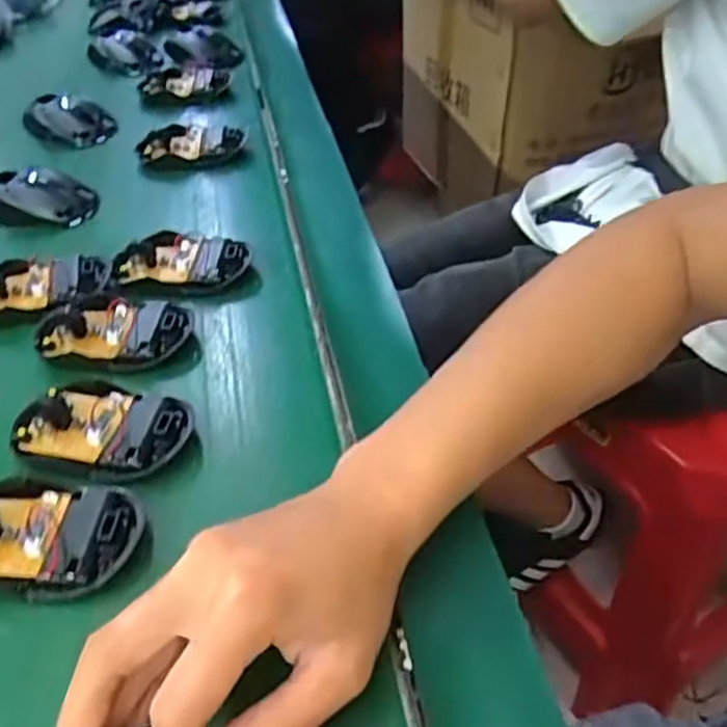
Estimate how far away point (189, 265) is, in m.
0.483
